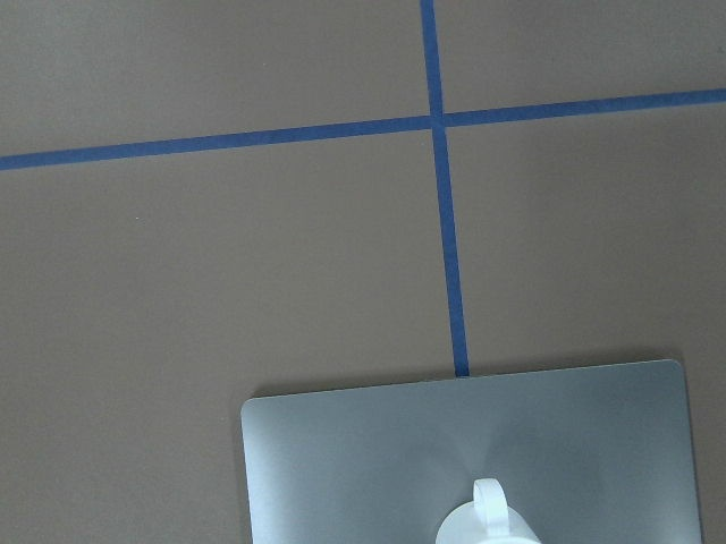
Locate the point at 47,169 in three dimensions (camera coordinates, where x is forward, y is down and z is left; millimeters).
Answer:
(375, -75, 225)

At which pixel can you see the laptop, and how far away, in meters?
(374, 465), 0.355 meters

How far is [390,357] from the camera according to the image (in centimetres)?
36.5

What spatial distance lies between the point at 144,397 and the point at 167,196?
0.466ft

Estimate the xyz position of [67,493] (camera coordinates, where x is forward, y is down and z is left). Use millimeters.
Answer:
(370, 154, 208)

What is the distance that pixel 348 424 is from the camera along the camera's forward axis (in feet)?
1.172

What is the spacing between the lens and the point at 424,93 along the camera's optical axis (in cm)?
36.7

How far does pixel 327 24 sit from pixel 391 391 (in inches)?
10.21

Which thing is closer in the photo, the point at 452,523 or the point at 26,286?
the point at 452,523

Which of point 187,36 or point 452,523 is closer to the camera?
point 452,523

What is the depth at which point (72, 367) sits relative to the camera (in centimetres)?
37.2

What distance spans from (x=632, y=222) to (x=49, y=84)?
42.1 centimetres

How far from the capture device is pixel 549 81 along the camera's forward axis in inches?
14.36

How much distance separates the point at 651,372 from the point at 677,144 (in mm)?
157

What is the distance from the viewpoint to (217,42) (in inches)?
14.66

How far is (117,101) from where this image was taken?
374mm

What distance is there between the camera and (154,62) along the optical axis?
0.374 meters
